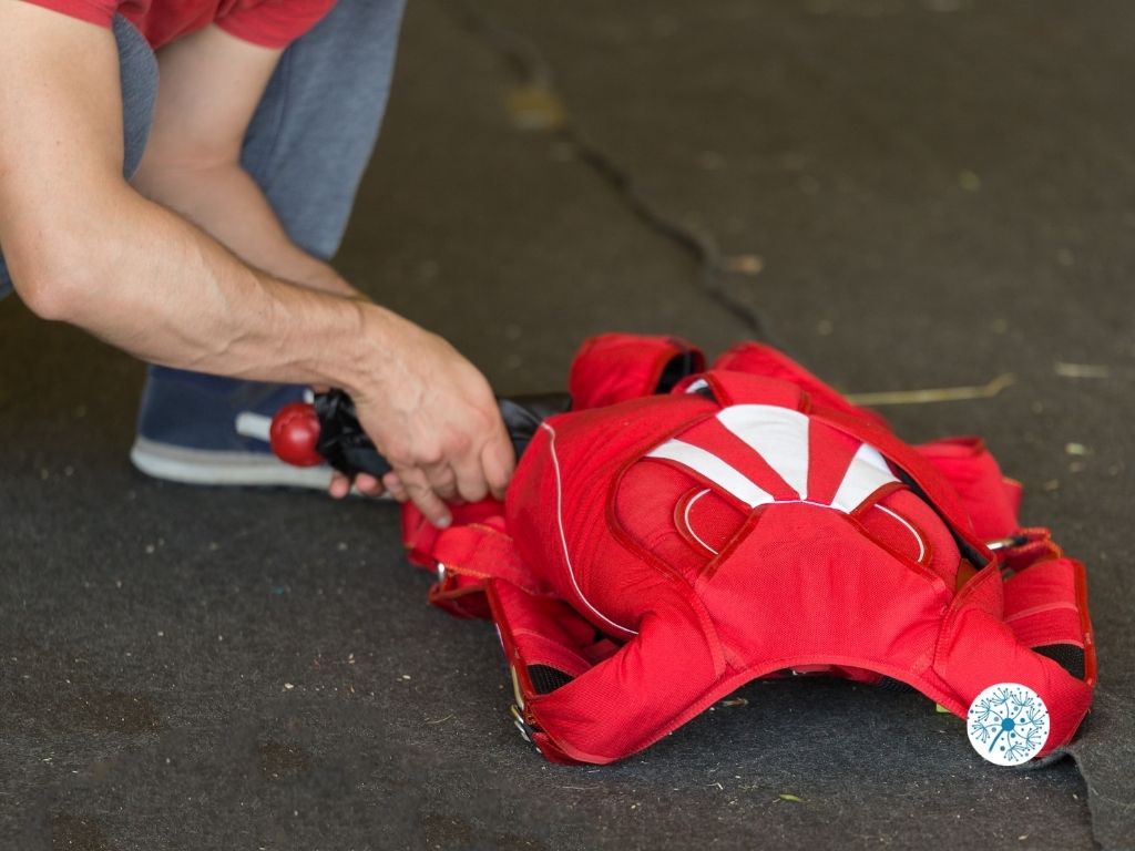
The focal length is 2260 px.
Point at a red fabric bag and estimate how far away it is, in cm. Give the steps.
Position in the image: (750, 556)
Edge pixels: (410, 527), (1085, 590)
Size in the image = sqrt((1085 - 410)^2 + (590 - 527)^2) = 678 px
Real size: about 47.9 cm
Distance from the camera = focal length * real size / size in the image = 2260 * 47.9 / 678 = 159.7 cm
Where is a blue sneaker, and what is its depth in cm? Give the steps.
Position in the image: (215, 430)
Edge pixels: (140, 412), (330, 469)
Size in the image = sqrt((330 - 140)^2 + (469 - 412)^2) = 198 px
Real size: about 17.2 cm
Distance from the camera = focal length * real size / size in the image = 2260 * 17.2 / 198 = 196.3 cm
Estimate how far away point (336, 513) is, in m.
1.921
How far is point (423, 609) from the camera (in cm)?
177.5
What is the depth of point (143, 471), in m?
1.968
